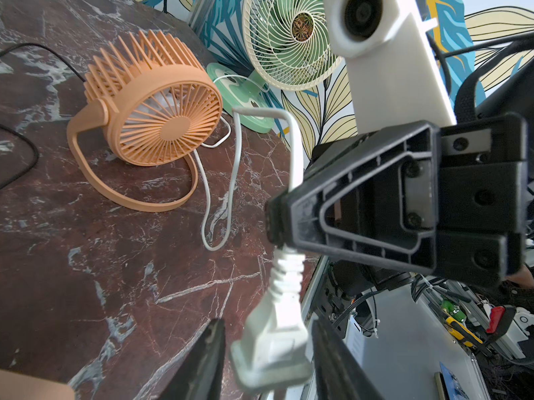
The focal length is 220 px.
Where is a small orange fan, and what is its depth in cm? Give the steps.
Location: (154, 97)
Endpoints: (116, 202), (172, 36)
Span in pixels = sqrt((172 - 116)^2 + (202 - 36)^2) = 175 px
Actual span ≈ 17.3 cm
Depth = focal length * actual span / span in pixels = 220 * 17.3 / 175 = 21.7 cm
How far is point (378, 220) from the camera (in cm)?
11.0
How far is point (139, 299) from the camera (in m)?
0.212
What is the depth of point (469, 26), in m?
0.467
